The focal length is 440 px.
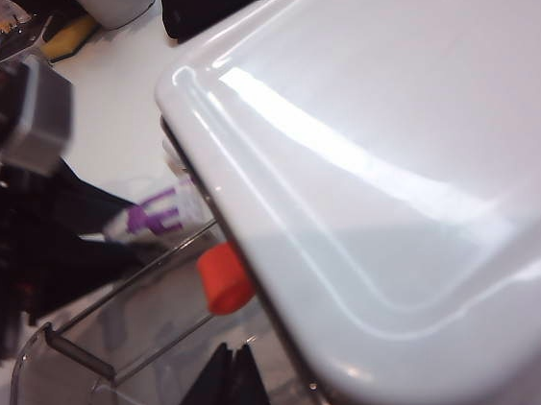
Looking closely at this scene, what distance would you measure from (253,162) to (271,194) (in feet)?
0.04

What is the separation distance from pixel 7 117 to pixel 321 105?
164mm

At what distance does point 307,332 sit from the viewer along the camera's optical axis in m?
0.06

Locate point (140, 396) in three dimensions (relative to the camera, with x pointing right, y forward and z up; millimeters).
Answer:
(-74, 253, -110)

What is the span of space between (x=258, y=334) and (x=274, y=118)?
17.8cm

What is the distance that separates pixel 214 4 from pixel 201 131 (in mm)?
560

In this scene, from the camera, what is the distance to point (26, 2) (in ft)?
2.91

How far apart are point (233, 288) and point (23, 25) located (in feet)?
3.48

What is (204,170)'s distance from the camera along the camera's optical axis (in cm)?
8.9

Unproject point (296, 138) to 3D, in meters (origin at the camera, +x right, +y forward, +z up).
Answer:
(0.005, 0.084, 0.012)

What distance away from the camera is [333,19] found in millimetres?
109

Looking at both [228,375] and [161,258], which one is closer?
[228,375]

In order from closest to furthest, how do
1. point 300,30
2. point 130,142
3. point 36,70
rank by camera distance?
point 300,30
point 36,70
point 130,142

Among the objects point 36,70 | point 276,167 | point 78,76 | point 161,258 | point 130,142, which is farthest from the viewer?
point 78,76

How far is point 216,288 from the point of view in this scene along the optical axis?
96 millimetres

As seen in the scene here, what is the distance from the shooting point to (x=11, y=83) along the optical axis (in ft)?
0.67

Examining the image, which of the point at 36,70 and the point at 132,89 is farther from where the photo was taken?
the point at 132,89

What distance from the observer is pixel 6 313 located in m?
0.22

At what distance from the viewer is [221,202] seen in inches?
3.20

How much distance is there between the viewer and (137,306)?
0.30 metres

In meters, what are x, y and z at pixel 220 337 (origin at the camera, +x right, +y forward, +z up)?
(-0.029, 0.255, -0.078)

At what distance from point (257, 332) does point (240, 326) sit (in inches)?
0.48

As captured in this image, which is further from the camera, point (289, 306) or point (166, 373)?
point (166, 373)
